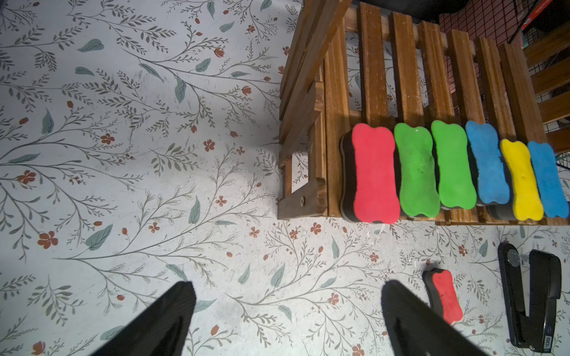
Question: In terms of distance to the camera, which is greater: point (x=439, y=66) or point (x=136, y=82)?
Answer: point (x=136, y=82)

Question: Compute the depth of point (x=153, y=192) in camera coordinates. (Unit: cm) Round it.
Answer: 26 centimeters

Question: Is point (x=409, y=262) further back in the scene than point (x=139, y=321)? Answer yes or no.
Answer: yes

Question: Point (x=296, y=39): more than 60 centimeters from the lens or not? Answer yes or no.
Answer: no

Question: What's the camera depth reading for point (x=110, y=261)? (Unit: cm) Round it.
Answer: 24 centimeters

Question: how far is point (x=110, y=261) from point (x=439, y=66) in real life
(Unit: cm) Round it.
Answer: 43 centimeters

